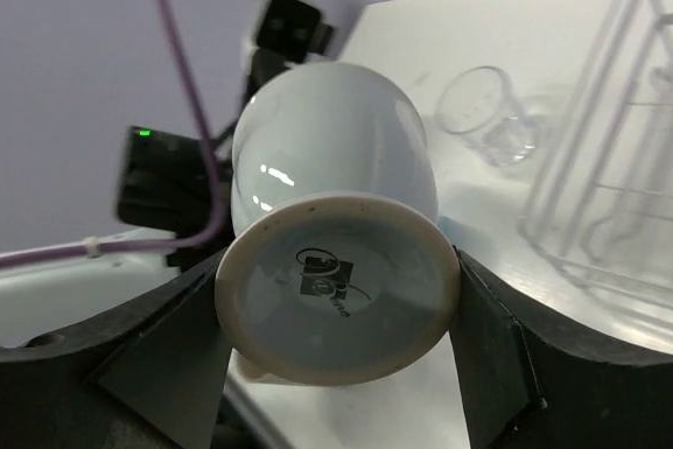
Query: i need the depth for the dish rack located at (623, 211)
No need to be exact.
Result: 42 cm
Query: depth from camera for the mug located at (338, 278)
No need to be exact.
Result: 12 cm
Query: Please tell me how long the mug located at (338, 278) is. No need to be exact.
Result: 10 cm
